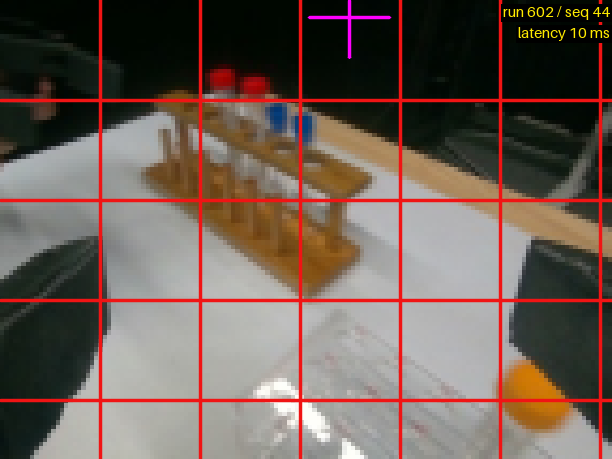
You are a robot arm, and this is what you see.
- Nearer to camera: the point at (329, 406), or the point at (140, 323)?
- the point at (329, 406)
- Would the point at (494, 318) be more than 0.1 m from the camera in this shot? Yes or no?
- yes
